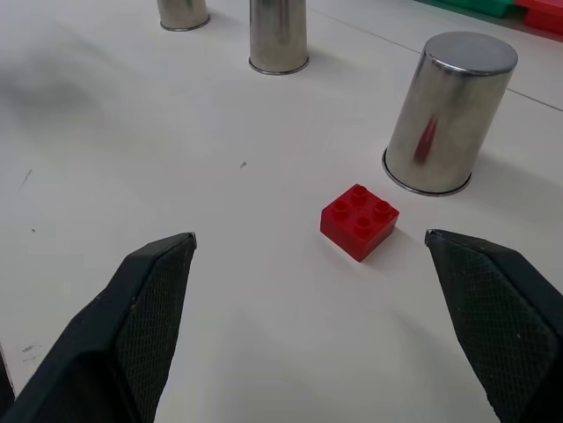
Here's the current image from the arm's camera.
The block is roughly 36 millimetres across.
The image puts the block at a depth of 190 millimetres.
